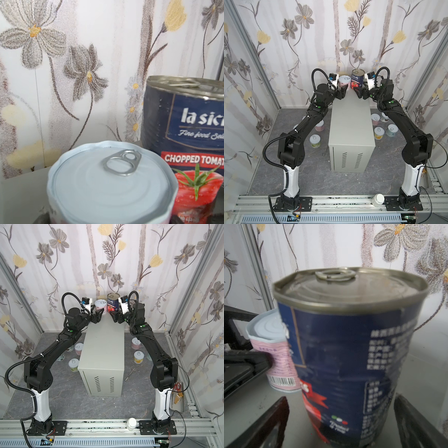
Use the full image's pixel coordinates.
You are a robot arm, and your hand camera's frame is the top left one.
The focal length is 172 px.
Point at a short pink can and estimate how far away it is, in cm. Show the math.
Location: (107, 210)
Endpoints: (49, 209), (172, 209)
Size in pixels = 172 - 49 = 123 px
True size: about 5.8 cm
Depth = focal length * true size / size in pixels = 172 * 5.8 / 123 = 8.1 cm
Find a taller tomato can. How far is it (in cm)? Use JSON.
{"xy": [195, 130], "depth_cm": 10.9}
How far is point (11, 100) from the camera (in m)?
0.26
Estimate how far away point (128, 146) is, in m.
0.12
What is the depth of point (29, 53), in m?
0.26
